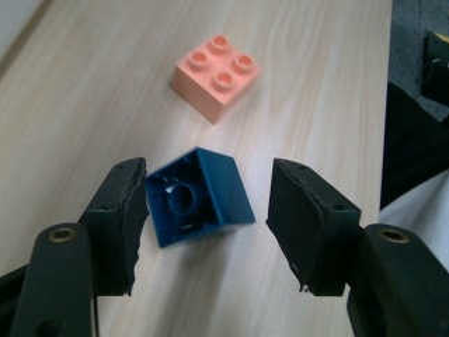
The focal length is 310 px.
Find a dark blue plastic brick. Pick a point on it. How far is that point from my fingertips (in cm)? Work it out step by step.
Where the fingertips would meet: at (209, 188), depth ≈ 11.4 cm
Dark blue plastic brick: at (199, 202), depth ≈ 11.7 cm
Forward = object depth - fingertip depth = 11.7 - 11.4 = 0.3 cm
Right of the fingertips ≈ -0.3 cm
Down from the fingertips ≈ 0.6 cm
Distance = √(forward² + right² + down²) = √(0.3² + (-0.3)² + 0.6²) = 0.7 cm
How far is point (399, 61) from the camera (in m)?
1.100
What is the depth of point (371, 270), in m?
0.060
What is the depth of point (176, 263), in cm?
13.1
